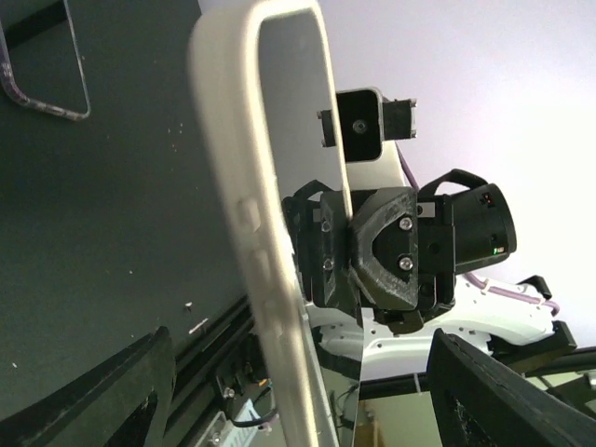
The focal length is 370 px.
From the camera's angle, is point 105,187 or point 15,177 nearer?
point 15,177

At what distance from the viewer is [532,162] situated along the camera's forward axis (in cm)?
68.8

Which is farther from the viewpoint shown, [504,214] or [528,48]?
[528,48]

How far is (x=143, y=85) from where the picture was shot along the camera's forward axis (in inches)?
17.92

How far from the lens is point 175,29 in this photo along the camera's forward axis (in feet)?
1.886

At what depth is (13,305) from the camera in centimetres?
24.5

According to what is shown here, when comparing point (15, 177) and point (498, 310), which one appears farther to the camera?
point (498, 310)

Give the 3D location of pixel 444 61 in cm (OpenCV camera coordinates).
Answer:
(28.1, -31.7, 70.0)

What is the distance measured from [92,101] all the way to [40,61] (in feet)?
0.182

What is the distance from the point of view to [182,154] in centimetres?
50.6

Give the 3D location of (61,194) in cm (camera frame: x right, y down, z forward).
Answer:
(-19.8, -2.7, 30.3)

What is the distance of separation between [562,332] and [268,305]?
0.454 metres

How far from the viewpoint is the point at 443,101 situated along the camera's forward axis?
710mm

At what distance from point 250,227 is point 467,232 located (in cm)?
24.0

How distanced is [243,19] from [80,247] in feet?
0.983

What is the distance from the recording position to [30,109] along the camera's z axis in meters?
0.294

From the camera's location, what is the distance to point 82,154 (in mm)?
334

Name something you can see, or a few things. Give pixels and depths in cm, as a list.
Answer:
- case [251, 214]: 8.0 cm
